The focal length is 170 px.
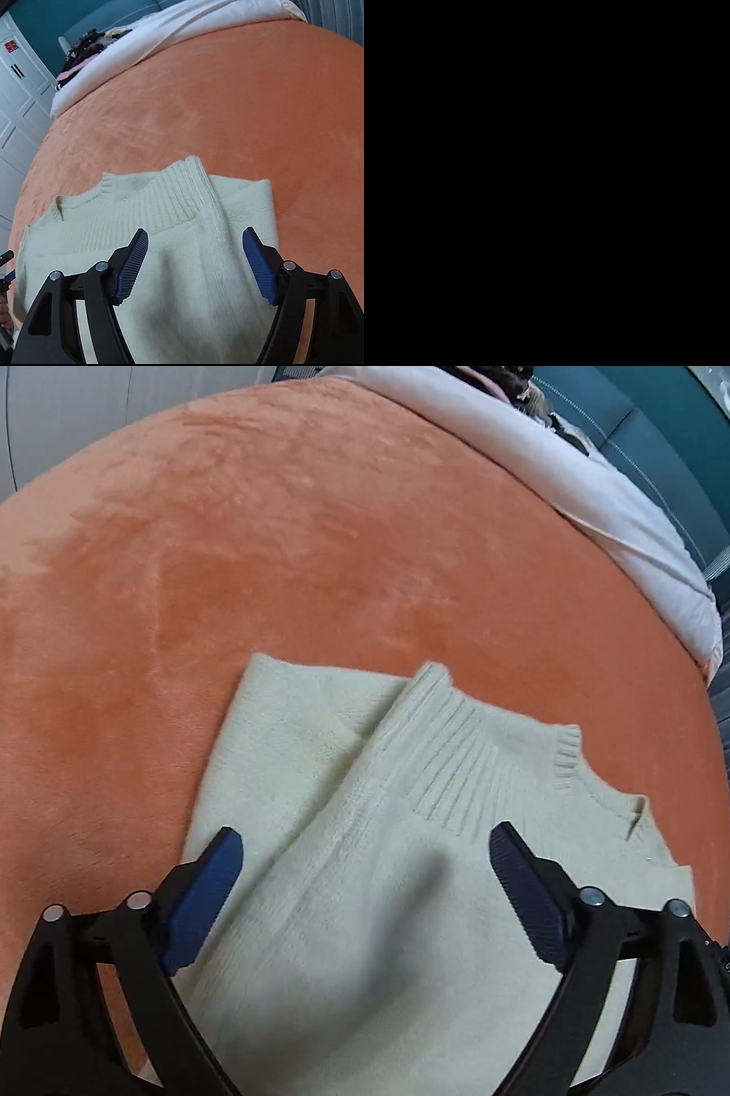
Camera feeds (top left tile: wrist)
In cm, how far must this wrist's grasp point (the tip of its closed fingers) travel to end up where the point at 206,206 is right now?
3.8

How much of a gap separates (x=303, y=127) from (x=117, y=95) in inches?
20.16

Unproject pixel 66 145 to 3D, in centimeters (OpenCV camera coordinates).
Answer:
(-37.8, -12.2, 46.1)

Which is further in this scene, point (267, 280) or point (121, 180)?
point (121, 180)

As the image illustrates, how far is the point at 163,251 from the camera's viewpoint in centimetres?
15.4

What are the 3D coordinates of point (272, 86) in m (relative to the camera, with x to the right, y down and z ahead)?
(0.155, -0.171, 0.240)

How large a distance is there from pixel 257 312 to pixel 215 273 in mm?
49

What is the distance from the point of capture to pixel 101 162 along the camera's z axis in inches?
12.02

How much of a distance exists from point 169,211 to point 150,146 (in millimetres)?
129

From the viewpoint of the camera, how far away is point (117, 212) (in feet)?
0.681

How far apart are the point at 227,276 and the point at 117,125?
1.181ft

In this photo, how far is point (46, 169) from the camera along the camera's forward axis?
0.452 m

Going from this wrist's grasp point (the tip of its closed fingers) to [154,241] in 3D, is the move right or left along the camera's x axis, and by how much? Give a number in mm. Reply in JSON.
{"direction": "left", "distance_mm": 38}

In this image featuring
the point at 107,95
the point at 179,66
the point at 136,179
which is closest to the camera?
the point at 136,179

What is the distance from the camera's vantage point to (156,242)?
0.531ft

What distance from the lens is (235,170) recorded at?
0.185 metres

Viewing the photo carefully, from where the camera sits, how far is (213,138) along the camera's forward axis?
0.223 meters

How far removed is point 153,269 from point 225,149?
0.158 metres

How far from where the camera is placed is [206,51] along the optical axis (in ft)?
1.465

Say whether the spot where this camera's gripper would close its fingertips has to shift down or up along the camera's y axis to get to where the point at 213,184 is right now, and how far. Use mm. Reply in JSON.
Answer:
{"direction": "up", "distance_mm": 38}

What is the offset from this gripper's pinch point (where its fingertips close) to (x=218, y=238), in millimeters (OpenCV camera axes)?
(20, 6, 9)

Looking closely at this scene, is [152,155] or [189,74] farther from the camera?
[189,74]

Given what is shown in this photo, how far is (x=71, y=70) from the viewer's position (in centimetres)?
70.0

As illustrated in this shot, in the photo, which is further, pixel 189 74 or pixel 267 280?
pixel 189 74

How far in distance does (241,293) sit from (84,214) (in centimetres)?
23.7

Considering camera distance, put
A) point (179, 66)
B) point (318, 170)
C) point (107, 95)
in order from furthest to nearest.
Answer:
point (107, 95) > point (179, 66) > point (318, 170)

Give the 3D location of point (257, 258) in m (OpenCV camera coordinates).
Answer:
(0.042, 0.043, 0.083)
